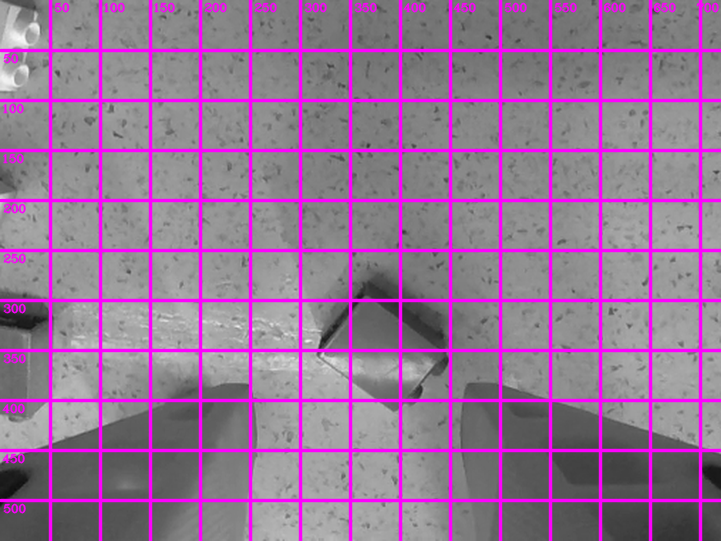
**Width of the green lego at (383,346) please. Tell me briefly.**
4.0 cm

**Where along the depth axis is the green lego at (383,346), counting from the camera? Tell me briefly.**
It's about 20.8 cm away.

